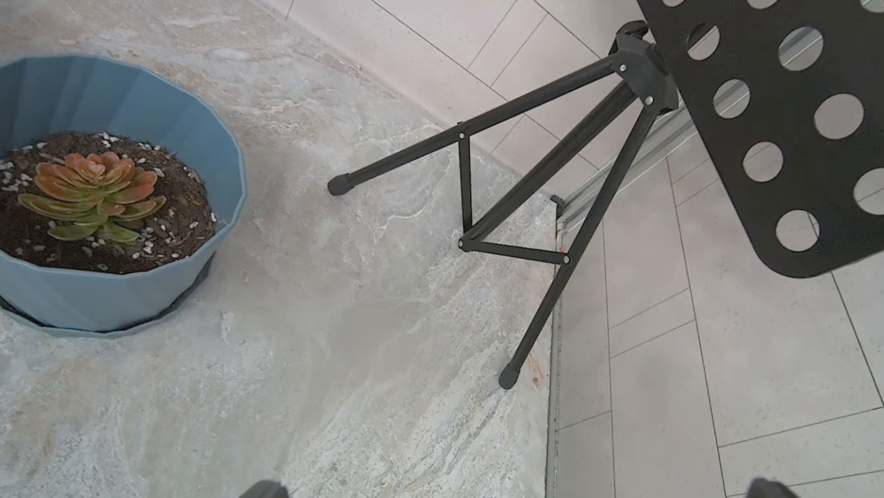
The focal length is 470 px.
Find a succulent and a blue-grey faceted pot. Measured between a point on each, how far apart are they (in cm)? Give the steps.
Succulent: at (98, 189), depth: about 28.8 cm
Blue-grey faceted pot: at (4, 107), depth: about 27.2 cm
Difference across the image: about 5.9 cm
Depth difference = 28.8 - 27.2 = 1.6 cm
Distance = sqrt(difference across the image^2 + depth difference^2) = sqrt(5.9^2 + 1.6^2) = 6.1 cm
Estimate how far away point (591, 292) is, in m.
0.667
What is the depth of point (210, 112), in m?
0.323
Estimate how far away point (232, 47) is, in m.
0.509
